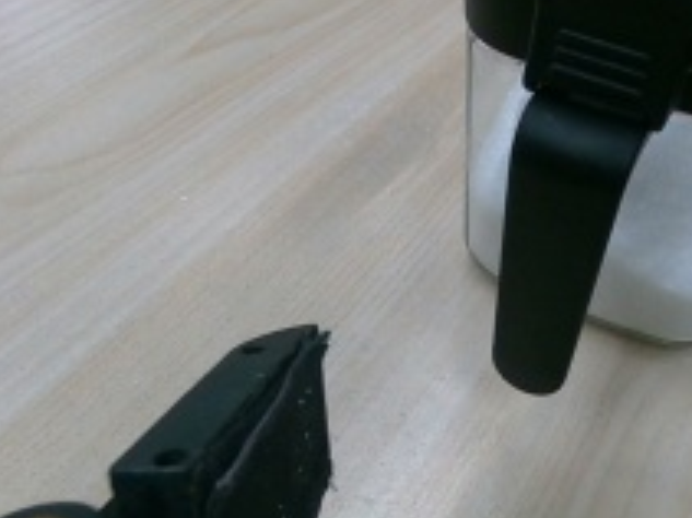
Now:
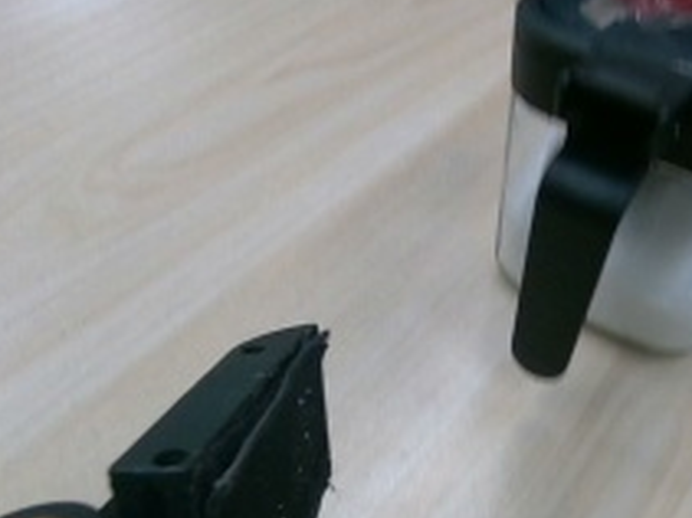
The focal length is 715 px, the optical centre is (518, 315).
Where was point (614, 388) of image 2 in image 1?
[624, 391]
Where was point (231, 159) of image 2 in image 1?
[141, 151]
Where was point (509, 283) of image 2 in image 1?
[485, 275]
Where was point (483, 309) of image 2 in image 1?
[456, 309]
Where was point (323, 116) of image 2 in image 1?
[250, 93]
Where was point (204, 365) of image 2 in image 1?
[114, 407]
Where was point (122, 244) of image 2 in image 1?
[8, 263]
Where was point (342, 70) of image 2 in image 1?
[271, 40]
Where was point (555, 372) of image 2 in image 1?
[553, 384]
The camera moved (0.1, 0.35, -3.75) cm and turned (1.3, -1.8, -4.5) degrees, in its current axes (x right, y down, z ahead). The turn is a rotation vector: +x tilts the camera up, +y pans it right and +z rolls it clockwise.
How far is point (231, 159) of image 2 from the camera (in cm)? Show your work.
In image 1: (141, 151)
Lens distortion: small
Without the rotation = (141, 151) rotated by (-1.3, 1.8, 4.5) degrees = (184, 143)
Shift in x = 184 - 231 = -47 px
Pixels from centre = 184 - 518 = -334 px
Depth = (focal length * move right - pixels from centre * move ahead) / shift = (715 * 0.1 - (-334) * (-3.75)) / (-47) = (71.5 - 1252.5) / (-47) = -1181 / (-47) = 25.1 cm
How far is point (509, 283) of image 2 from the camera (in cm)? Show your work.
In image 1: (485, 275)
Lens distortion: small
Without the rotation = (485, 275) rotated by (-1.3, 1.8, 4.5) degrees = (510, 290)
Shift in y = 290 - 283 = 7 px, too small to triangulate
Depth by eye: about 22.7 cm
